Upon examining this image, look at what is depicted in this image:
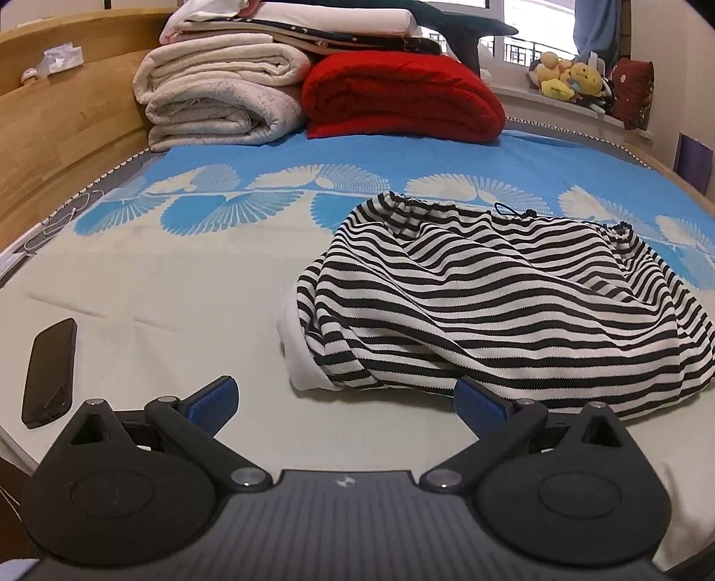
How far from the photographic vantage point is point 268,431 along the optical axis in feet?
0.805

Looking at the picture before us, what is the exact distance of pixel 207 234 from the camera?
48.7 centimetres

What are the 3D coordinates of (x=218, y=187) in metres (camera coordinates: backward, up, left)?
(-0.641, 0.237, 0.278)

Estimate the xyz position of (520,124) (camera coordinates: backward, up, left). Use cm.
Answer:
(-107.0, 70.4, -68.4)

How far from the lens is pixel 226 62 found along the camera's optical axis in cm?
79.2

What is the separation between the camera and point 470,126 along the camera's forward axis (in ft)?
2.707

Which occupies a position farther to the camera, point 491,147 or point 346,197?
point 491,147

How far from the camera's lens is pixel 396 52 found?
0.767 metres

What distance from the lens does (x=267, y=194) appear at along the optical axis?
589 mm

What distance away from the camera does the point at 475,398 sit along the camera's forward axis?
0.384 ft

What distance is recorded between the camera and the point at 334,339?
24.6 centimetres

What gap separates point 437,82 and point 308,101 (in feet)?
1.209

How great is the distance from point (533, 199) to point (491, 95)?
44.6 cm

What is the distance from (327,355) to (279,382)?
6.5 cm

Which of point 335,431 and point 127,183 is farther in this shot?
point 127,183

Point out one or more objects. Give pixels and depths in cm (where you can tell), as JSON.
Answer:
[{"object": "phone", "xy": [49, 373]}, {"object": "bed sheet", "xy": [188, 286], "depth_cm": 39.1}]

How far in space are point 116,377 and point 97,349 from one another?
0.065 meters

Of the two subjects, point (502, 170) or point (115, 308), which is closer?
point (115, 308)
